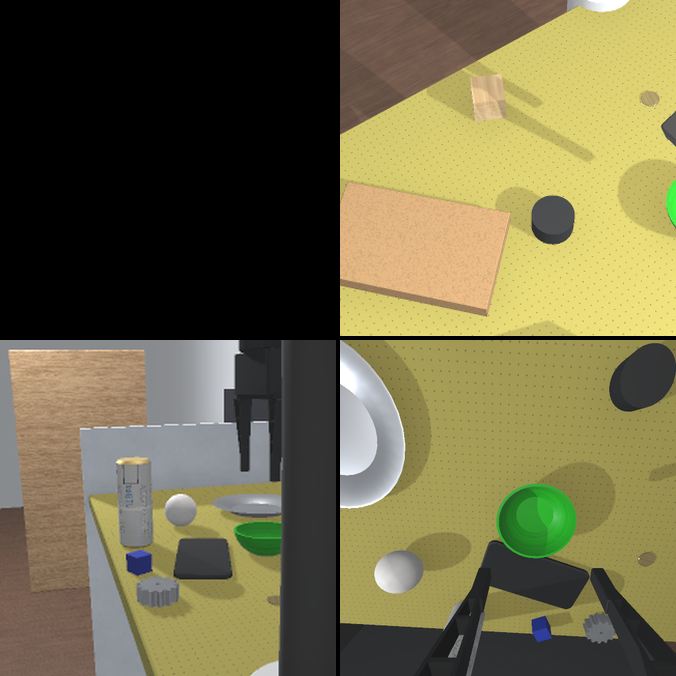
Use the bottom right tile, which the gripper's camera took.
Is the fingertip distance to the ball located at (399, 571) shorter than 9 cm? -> nope
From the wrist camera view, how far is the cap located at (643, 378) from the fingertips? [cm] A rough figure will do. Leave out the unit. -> 20
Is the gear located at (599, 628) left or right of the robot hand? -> right
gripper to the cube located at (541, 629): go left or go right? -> right
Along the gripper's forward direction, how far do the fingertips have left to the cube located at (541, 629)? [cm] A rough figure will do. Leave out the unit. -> 9
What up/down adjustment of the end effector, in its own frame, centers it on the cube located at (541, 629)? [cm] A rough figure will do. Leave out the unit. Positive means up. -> -17
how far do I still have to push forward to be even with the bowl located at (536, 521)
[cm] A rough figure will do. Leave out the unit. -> 11
